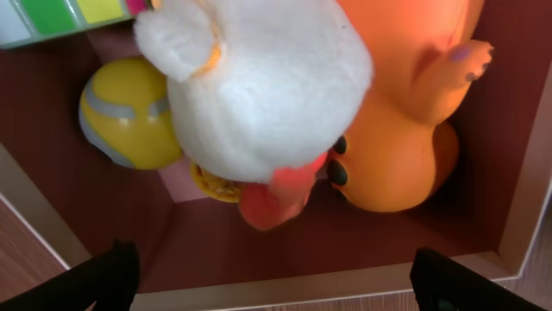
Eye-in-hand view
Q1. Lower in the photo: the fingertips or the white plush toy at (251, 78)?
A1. the fingertips

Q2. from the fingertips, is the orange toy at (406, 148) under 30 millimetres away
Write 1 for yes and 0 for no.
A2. 0

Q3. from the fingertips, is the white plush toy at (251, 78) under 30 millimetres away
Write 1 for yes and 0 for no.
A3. 0

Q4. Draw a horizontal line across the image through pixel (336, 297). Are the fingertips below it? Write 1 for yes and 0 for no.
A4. 0

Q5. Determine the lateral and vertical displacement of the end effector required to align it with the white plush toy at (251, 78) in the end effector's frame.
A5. left 7 millimetres and up 57 millimetres

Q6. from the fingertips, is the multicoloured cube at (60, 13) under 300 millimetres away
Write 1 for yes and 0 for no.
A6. 1

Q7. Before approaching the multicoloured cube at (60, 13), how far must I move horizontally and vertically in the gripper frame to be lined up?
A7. left 77 millimetres and up 75 millimetres

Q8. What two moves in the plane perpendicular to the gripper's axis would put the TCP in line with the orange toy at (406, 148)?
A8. right 54 millimetres and up 24 millimetres

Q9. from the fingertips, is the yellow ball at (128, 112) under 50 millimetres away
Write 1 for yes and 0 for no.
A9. 0

